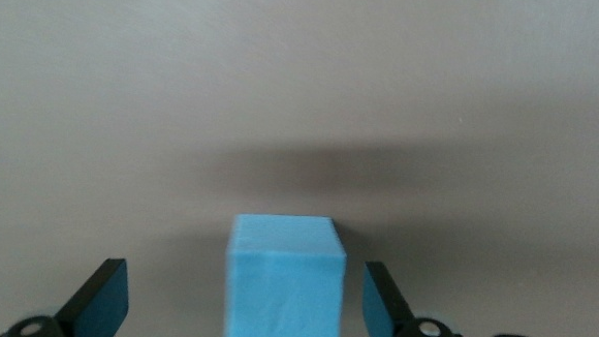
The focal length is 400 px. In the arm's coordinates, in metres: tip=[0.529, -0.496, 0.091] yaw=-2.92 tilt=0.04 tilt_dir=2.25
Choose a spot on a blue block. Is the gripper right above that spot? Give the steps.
Blue block: at (282, 295)
Spot straight below the gripper: (247, 254)
Offset right in the image ≈ 0.015 m
Offset up in the image ≈ -0.019 m
Image right, in the arm's axes = (cos(yaw), sin(yaw)) = (cos(-2.92), sin(-2.92)) = (-0.976, -0.220)
Image up, in the arm's axes = (-sin(yaw), cos(yaw)) = (0.220, -0.976)
Move = offset right × image right + offset up × image up = 0.015 × (-0.976, -0.220) + (-0.019) × (0.220, -0.976) = (-0.019, 0.015) m
Target = tip + move = (0.529, -0.496) + (-0.019, 0.015) = (0.510, -0.481) m
Distance to move = √((-0.019)² + 0.015²) = 0.024 m
Lined up (within 0.02 m)? 0.024 ≥ 0.02, so no
